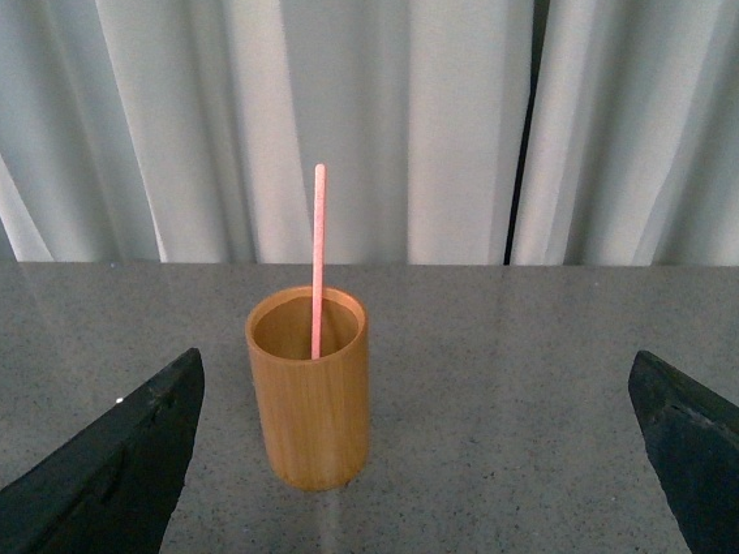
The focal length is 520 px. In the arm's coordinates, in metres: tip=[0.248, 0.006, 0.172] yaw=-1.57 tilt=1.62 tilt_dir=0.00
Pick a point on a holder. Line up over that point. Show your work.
Holder: pixel (306, 415)
Going straight down, the gripper lands: below the picture
Gap right in the picture: about -0.051 m
Gap up in the picture: about 0.168 m
Picture right, in the arm's axes = (cos(yaw), sin(yaw)) = (cos(-1.57), sin(-1.57)) = (0.001, -1.000)
Picture up, in the arm's axes = (-sin(yaw), cos(yaw)) = (1.000, 0.001)
Move = gap right * picture right + gap up * picture up = -0.051 * (0.001, -1.000) + 0.168 * (1.000, 0.001) = (0.168, 0.051) m
Target = tip + move = (0.248, 0.006) + (0.168, 0.051) = (0.416, 0.057) m
Length of the move = sqrt(0.168^2 + 0.051^2) = 0.176 m
Already lined up (within 0.02 m)? 0.176 >= 0.02, so no
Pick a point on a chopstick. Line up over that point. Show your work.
Chopstick: pixel (317, 261)
Going straight down, the gripper lands: below the picture
Gap right in the picture: about -0.045 m
Gap up in the picture: about 0.245 m
Picture right, in the arm's axes = (cos(yaw), sin(yaw)) = (cos(-1.57), sin(-1.57)) = (0.001, -1.000)
Picture up, in the arm's axes = (-sin(yaw), cos(yaw)) = (1.000, 0.001)
Move = gap right * picture right + gap up * picture up = -0.045 * (0.001, -1.000) + 0.245 * (1.000, 0.001) = (0.245, 0.045) m
Target = tip + move = (0.248, 0.006) + (0.245, 0.045) = (0.493, 0.051) m
Length of the move = sqrt(0.245^2 + 0.045^2) = 0.249 m
Already lined up (within 0.02 m)? 0.249 >= 0.02, so no
